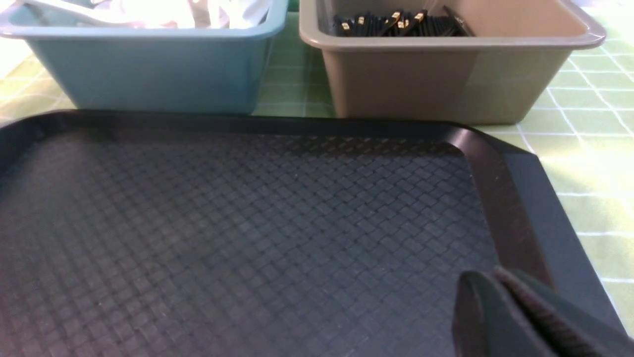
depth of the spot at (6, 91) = 459 mm.
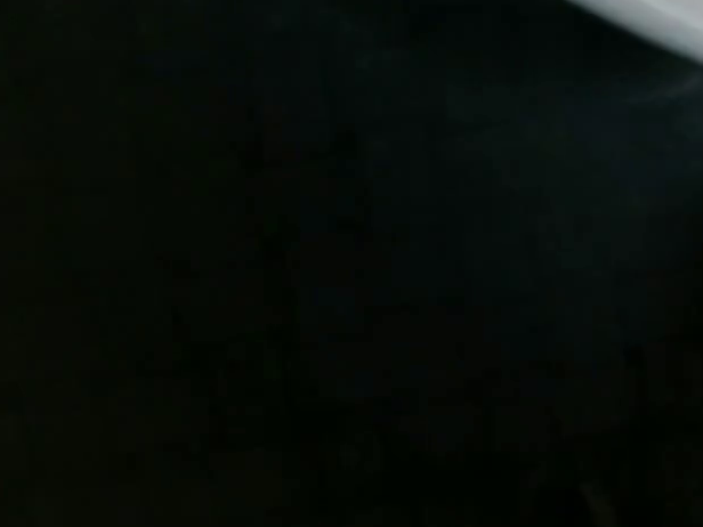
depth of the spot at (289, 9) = 122 mm.
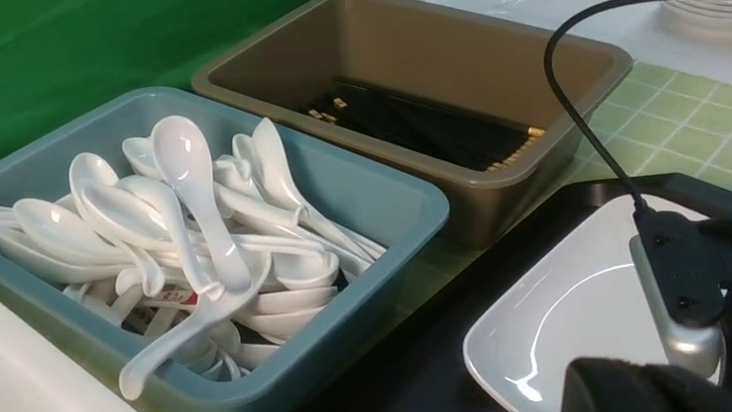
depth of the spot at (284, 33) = 820 mm.
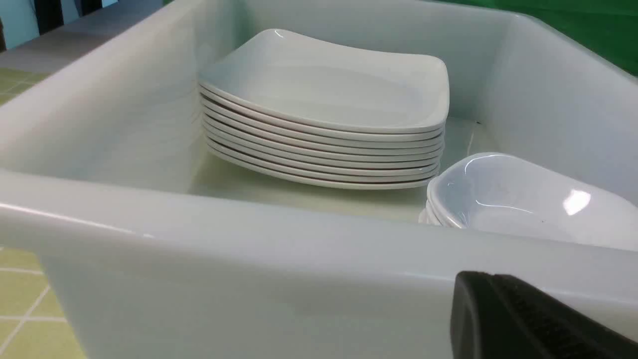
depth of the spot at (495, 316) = 92 mm.
